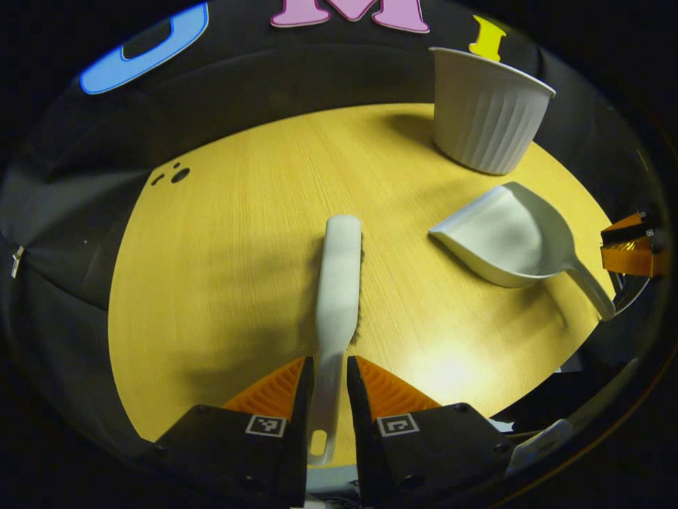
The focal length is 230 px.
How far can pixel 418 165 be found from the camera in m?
0.327

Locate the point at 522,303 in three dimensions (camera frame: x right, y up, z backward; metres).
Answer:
(0.215, -0.060, -0.203)

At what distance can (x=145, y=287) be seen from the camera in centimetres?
25.6

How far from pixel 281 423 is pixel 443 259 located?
237 mm

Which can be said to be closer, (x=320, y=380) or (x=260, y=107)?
(x=320, y=380)

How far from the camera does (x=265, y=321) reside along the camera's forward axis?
224mm

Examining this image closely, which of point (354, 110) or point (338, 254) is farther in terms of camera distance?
point (354, 110)

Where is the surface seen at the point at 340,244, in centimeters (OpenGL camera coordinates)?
(0.1, 1.0, -18.8)

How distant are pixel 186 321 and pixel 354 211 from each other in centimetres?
26.2

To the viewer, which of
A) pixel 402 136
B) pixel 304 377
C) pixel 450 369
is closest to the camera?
pixel 304 377

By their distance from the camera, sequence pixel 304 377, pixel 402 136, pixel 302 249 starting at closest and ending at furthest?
pixel 304 377 < pixel 302 249 < pixel 402 136

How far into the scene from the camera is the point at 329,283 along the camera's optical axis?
6.70 inches

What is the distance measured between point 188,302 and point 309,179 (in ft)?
0.842

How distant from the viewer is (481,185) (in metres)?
0.299

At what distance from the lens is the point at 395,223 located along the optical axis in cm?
27.3

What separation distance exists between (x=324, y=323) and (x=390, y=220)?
173 millimetres

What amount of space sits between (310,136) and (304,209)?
0.219m

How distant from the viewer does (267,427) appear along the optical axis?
57mm

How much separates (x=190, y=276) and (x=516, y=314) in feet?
1.328

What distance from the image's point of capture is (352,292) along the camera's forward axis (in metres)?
0.168

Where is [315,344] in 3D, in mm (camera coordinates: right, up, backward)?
(-22, -98, -207)

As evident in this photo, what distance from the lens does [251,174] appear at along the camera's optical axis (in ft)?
1.162

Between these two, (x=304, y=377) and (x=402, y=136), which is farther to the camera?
(x=402, y=136)
